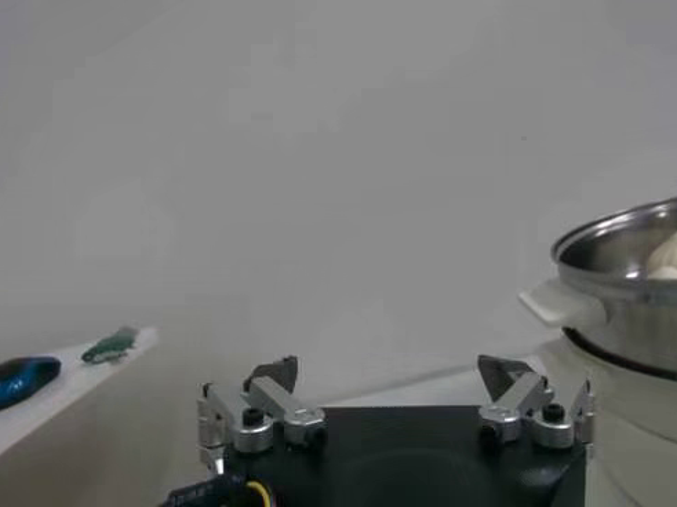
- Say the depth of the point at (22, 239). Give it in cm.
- Approx. 66.9 cm.
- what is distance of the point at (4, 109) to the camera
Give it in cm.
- Approx. 63.4 cm.
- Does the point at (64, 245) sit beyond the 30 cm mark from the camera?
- Yep.
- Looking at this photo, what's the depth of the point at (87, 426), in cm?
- Approx. 73.1 cm.
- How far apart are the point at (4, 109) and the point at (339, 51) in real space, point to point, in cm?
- Approx. 45.8 cm.
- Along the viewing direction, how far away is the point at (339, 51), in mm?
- Approx. 612 mm.
